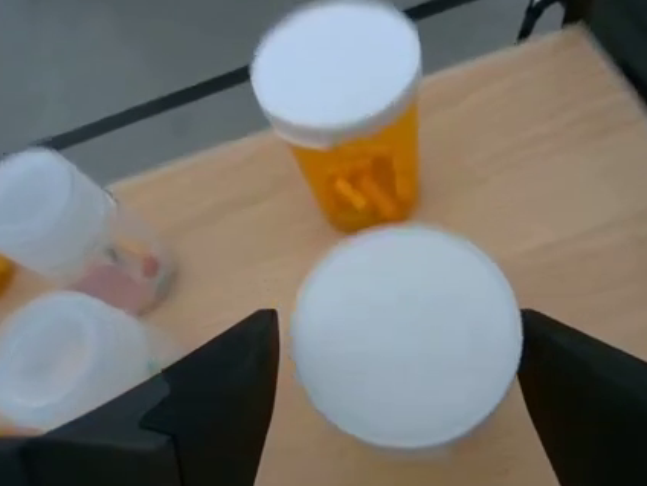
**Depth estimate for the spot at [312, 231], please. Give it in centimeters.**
18.0 cm.

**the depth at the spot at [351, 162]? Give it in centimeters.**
13.3 cm.

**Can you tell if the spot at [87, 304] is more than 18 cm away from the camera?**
No.

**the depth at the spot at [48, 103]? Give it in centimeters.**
174.9 cm.

